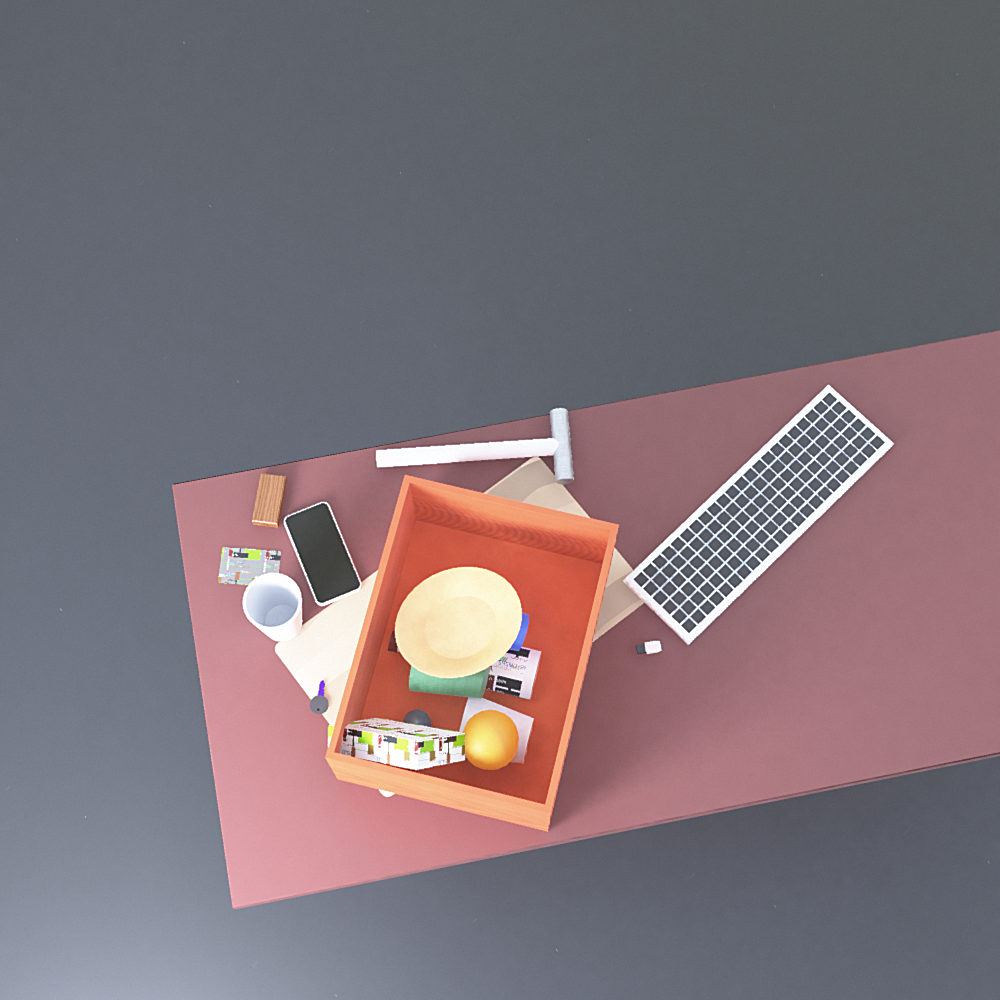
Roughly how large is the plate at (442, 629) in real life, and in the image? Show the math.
True span: about 17.4 cm
Edge pixels: (400, 651), (516, 593)
Apparent span = sqrt((516 - 400)^2 + (651 - 593)^2) = 130 px
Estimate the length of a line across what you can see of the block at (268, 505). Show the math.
True span: about 7.6 cm
Edge pixels: (265, 525), (274, 475)
Apparent span = sqrt((274 - 265)^2 + (525 - 475)^2) = 51 px
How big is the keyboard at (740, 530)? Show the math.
True span: about 43.3 cm
Edge pixels: (656, 612), (860, 414)
Apparent span = sqrt((860 - 656)^2 + (612 - 414)^2) = 284 px
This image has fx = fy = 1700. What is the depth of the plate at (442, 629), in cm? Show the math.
Depth = focal length * true span / apparent span = 1700 * 17.4 / 130 = 227.5 cm
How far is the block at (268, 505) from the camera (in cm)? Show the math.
Depth = focal length * true span / apparent span = 1700 * 7.6 / 51 = 253.3 cm
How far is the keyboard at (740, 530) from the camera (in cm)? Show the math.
Depth = focal length * true span / apparent span = 1700 * 43.3 / 284 = 259.2 cm
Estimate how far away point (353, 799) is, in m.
2.36
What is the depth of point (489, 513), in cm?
236.9
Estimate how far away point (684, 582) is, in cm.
244.1
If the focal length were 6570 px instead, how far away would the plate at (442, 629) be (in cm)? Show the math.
Depth = focal length * true span / apparent span = 6570 * 17.4 / 130 = 879.4 cm
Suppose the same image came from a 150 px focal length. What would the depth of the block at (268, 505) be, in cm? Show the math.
Depth = focal length * true span / apparent span = 150 * 7.6 / 51 = 22.4 cm
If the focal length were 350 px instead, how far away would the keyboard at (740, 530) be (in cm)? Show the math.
Depth = focal length * true span / apparent span = 350 * 43.3 / 284 = 53.4 cm
